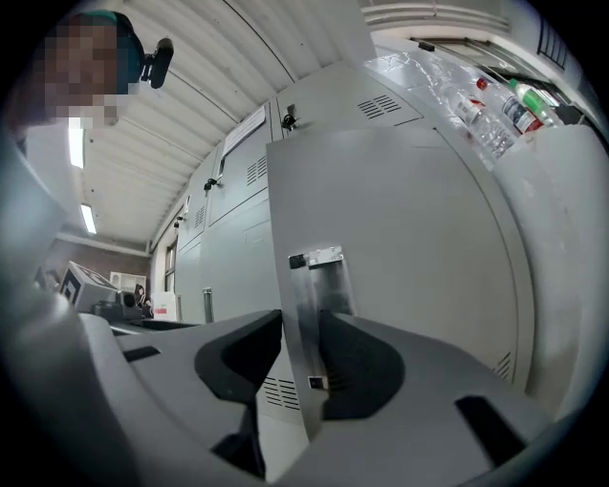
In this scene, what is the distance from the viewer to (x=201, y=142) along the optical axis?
1281 millimetres

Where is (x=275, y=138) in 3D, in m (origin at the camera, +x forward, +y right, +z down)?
(0.304, -0.071, -0.258)

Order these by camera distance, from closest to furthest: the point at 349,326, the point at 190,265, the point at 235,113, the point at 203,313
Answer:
the point at 349,326
the point at 203,313
the point at 190,265
the point at 235,113

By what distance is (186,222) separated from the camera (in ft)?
1.650

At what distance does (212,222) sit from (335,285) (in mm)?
401

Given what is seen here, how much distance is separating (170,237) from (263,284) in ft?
12.444

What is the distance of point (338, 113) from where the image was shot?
227 mm

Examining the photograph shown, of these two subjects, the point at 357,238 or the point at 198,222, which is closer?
the point at 357,238

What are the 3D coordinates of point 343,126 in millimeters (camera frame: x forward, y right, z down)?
(216, 73, -216)

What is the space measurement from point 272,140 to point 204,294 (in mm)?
437

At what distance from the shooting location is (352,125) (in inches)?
8.17

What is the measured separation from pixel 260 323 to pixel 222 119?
1913 millimetres

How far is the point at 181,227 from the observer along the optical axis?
53.2 cm

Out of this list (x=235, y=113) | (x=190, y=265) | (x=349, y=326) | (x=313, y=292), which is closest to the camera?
(x=349, y=326)

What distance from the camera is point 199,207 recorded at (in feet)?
1.486

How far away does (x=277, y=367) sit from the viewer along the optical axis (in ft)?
0.622

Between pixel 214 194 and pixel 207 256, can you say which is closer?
pixel 207 256

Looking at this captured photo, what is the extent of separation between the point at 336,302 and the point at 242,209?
288 mm

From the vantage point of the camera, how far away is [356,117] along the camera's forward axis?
20.6 cm

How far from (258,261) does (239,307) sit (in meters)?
0.101

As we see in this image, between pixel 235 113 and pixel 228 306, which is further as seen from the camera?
pixel 235 113

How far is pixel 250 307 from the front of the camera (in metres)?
0.238

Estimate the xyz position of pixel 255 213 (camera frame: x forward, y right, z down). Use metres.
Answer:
(0.279, -0.099, -0.061)
